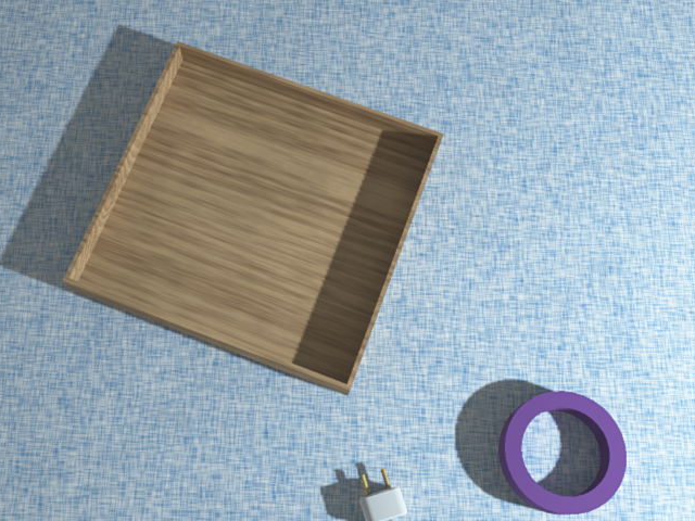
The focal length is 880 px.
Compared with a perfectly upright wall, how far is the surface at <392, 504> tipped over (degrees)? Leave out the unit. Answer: 89
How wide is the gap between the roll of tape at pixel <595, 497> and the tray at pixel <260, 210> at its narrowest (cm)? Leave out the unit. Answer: 14.0
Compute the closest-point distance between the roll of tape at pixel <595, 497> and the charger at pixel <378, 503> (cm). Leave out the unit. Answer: 9.4
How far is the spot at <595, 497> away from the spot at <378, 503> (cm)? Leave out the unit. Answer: 18.5
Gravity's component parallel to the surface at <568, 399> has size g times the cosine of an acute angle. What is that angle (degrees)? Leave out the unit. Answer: 90
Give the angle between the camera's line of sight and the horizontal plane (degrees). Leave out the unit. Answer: 72
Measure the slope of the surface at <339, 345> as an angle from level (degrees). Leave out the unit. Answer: 0
